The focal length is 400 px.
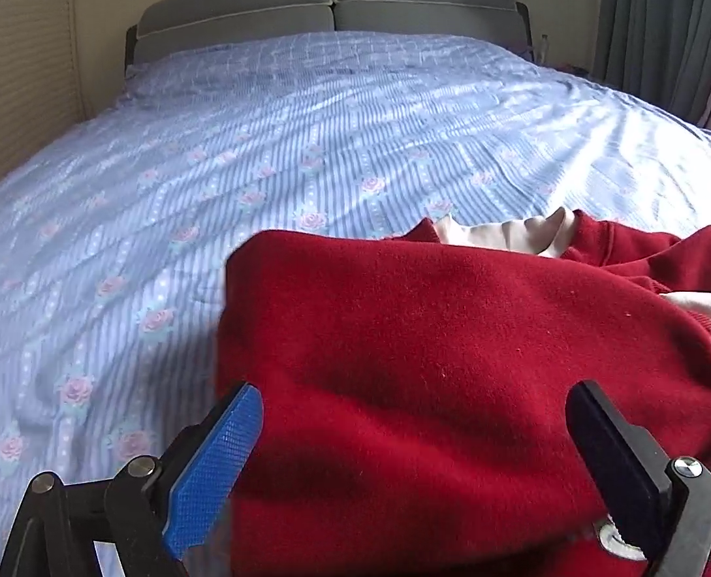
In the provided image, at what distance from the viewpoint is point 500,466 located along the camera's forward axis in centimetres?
12.1

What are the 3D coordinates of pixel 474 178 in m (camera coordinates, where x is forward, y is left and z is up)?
(0.346, -0.107, 0.101)

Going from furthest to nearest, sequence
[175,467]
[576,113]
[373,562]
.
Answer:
[576,113], [373,562], [175,467]

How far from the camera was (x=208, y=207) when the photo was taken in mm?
324

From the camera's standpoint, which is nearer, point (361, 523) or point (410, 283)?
point (361, 523)

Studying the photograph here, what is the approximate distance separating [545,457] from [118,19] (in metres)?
2.328

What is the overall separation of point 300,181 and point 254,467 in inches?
10.65

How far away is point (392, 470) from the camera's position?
121 mm

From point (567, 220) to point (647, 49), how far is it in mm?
2007

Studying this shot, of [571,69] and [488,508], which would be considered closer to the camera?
[488,508]

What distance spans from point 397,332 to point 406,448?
4.6 cm

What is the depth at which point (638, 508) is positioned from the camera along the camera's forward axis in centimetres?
5.7

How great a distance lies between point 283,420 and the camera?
136 mm

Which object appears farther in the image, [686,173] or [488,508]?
[686,173]

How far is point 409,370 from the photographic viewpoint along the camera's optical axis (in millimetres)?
147

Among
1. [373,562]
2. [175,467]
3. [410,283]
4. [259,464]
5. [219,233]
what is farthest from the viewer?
[219,233]

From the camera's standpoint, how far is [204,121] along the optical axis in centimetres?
58.8

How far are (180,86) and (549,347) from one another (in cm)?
125.0

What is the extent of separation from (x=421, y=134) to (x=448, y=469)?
16.33 inches

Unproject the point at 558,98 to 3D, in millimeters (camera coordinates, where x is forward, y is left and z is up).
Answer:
(734, -439, 424)

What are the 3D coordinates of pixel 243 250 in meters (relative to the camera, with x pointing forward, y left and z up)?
(0.173, 0.050, 0.017)

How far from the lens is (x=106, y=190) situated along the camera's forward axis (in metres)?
0.394

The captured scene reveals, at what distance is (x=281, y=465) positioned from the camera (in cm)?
12.6
